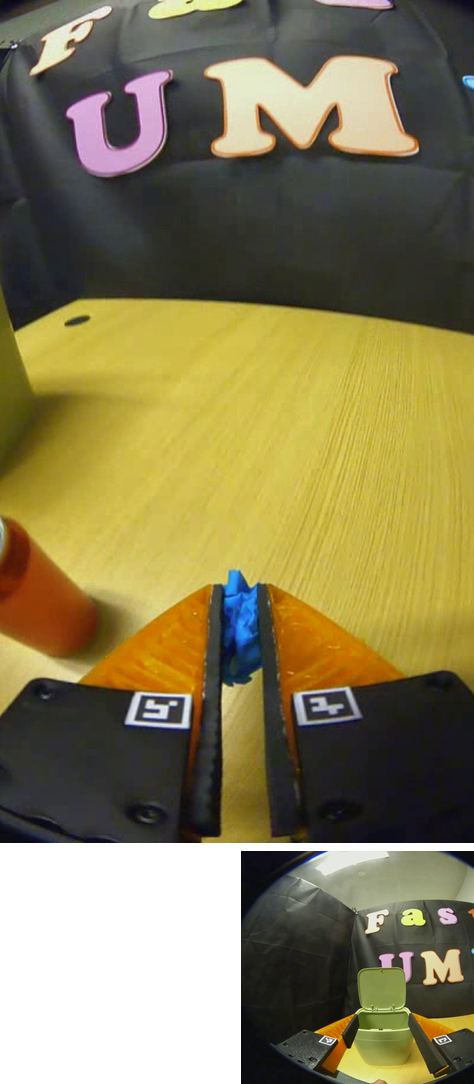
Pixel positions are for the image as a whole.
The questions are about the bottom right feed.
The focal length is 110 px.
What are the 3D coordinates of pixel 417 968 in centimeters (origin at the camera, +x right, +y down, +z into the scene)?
(45.0, 0.9, 67.6)

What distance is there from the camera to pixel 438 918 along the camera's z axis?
0.585 m

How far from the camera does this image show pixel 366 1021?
0.400m

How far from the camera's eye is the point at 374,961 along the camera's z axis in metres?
0.910

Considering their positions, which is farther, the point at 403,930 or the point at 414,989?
the point at 403,930

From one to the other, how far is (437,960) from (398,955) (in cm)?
32.3

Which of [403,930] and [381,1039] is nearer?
[381,1039]

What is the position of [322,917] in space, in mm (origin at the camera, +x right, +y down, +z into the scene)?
(-309, -444, 706)

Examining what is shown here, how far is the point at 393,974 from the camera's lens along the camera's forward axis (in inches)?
14.34

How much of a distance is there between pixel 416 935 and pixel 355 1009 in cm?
98.3

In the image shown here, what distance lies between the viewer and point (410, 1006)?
67.5cm

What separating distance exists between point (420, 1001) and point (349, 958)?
31.60 inches

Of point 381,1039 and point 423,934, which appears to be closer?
point 381,1039

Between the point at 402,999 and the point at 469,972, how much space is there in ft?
2.133

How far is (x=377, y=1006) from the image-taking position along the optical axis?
0.389 meters

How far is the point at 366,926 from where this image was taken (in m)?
1.006

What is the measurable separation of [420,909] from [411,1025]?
1.059 metres

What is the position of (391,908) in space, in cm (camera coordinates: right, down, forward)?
(30.8, -71.8, 86.8)

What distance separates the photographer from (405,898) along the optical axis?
93.0cm

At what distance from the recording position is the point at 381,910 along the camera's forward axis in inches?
36.67

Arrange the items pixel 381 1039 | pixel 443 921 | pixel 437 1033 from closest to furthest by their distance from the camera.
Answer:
pixel 437 1033, pixel 381 1039, pixel 443 921

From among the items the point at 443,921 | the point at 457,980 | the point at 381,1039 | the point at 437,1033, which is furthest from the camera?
the point at 443,921

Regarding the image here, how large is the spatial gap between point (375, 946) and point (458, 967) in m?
0.744
